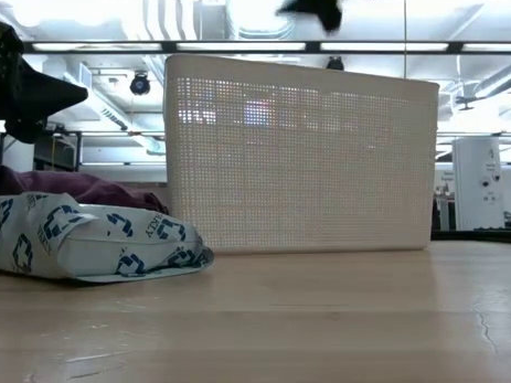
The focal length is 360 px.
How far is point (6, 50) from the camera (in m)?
0.43
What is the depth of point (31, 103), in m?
0.40
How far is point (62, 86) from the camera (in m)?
0.42
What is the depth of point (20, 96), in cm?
39.9
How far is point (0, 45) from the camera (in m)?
0.42
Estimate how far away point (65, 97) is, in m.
0.42
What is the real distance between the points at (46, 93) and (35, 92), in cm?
1.2
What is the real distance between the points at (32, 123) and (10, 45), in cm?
9.6
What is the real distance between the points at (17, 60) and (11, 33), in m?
0.06
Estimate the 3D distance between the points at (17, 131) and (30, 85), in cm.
8.2
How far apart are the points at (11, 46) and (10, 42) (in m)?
0.006
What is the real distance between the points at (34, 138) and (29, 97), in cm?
9.0
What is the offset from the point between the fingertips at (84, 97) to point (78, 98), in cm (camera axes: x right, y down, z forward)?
-0.3, 0.3, -0.7
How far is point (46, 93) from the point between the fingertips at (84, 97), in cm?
4.0
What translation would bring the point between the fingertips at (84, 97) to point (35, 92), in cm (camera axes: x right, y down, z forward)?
-4.4, 0.0, -2.4
